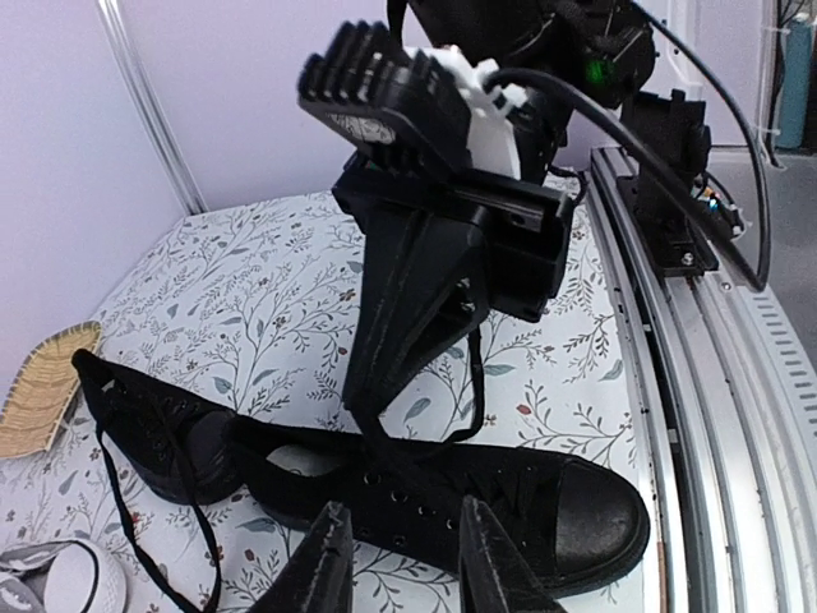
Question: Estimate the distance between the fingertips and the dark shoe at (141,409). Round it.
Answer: 31 centimeters.

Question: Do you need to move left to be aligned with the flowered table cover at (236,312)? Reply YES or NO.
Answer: YES.

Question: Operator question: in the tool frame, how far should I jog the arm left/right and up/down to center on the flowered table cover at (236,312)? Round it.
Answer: Left 19 centimeters; down 13 centimeters.

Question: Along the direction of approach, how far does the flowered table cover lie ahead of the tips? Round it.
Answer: 35 centimeters.

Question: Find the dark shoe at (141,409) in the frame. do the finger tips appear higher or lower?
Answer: Lower.

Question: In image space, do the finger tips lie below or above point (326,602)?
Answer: Above.

